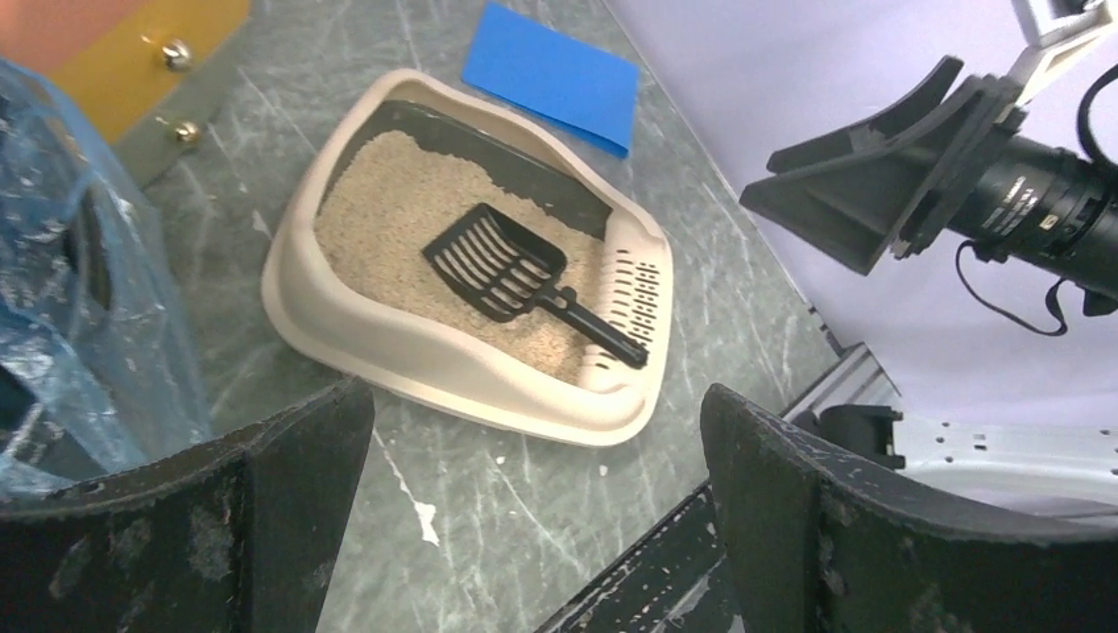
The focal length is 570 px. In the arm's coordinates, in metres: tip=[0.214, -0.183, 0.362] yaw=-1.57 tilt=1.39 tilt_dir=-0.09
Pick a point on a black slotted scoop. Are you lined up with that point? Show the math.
Black slotted scoop: pixel (499, 264)
Going straight down, the gripper lands at: (337, 534)
Offset right in the image ≈ 0.105 m
Offset up in the image ≈ 0.261 m
Image right, in the arm's axes = (cos(yaw), sin(yaw)) = (cos(-1.57), sin(-1.57)) = (0.001, -1.000)
Image up, in the arm's axes = (-sin(yaw), cos(yaw)) = (1.000, 0.001)
Move = offset right * image right + offset up * image up = 0.105 * (0.001, -1.000) + 0.261 * (1.000, 0.001) = (0.261, -0.105) m
Goal = tip + move = (0.214, -0.183) + (0.261, -0.105) = (0.475, -0.288) m
Distance to move = sqrt(0.261^2 + (-0.105)^2) = 0.281 m
Lined up (within 0.02 m)? 0.281 >= 0.02, so no
